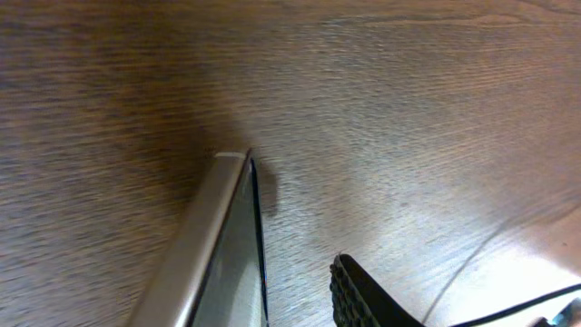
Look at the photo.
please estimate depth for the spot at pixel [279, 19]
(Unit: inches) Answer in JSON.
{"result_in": 3}
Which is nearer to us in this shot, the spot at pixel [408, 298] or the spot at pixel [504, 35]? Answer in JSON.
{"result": "spot at pixel [504, 35]"}
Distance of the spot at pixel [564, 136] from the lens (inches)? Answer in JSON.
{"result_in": 8}
